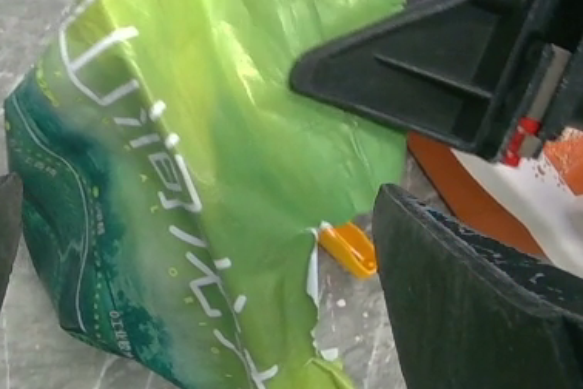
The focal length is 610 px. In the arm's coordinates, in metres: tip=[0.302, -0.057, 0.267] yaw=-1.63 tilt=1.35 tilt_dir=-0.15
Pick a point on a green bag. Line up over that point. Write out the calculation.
Green bag: at (182, 179)
Going straight down, the gripper lands at: (75, 295)
Offset right in the picture ≈ 0.016 m
Offset up in the picture ≈ 0.027 m
Picture right, in the arm's axes = (cos(yaw), sin(yaw)) = (cos(-1.63), sin(-1.63)) = (-0.059, -0.998)
Picture up, in the arm's axes = (-sin(yaw), cos(yaw)) = (0.998, -0.059)
Move = offset right × picture right + offset up × picture up = 0.016 × (-0.059, -0.998) + 0.027 × (0.998, -0.059) = (0.026, -0.018) m
New position = tip + move = (0.302, -0.057) + (0.026, -0.018) = (0.328, -0.075) m
Distance to move = √(0.026² + (-0.018)²) = 0.032 m
Lined up to begin with (within 0.02 m)? 0.032 ≥ 0.02, so no
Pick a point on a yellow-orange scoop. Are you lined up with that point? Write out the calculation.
Yellow-orange scoop: at (347, 244)
Going straight down, the gripper lands at: (75, 295)
Offset right in the picture ≈ 0.201 m
Offset up in the picture ≈ 0.063 m
Picture right, in the arm's axes = (cos(yaw), sin(yaw)) = (cos(-1.63), sin(-1.63)) = (-0.059, -0.998)
Picture up, in the arm's axes = (-sin(yaw), cos(yaw)) = (0.998, -0.059)
Move = offset right × picture right + offset up × picture up = 0.201 × (-0.059, -0.998) + 0.063 × (0.998, -0.059) = (0.051, -0.204) m
New position = tip + move = (0.302, -0.057) + (0.051, -0.204) = (0.353, -0.261) m
Distance to move = √(0.051² + (-0.204)²) = 0.210 m
Lined up (within 0.02 m)? 0.210 ≥ 0.02, so no
